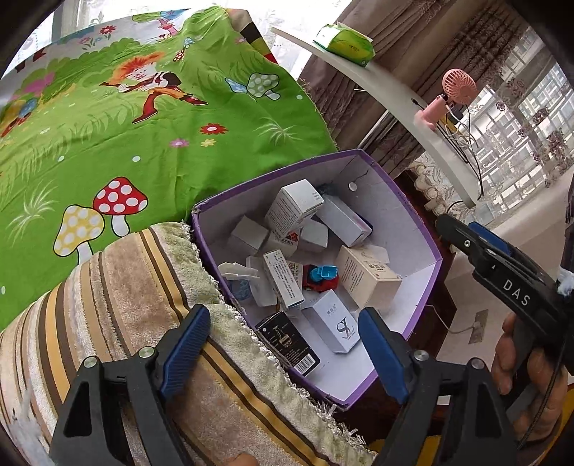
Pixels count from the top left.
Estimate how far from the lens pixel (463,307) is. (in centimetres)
107.3 centimetres
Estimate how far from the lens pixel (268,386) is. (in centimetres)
10.5 centimetres
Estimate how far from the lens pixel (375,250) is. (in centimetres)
37.4 centimetres
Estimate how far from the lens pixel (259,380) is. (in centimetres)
10.5 centimetres
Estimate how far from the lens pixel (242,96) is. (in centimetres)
26.7 centimetres
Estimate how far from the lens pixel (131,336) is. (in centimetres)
8.3 centimetres
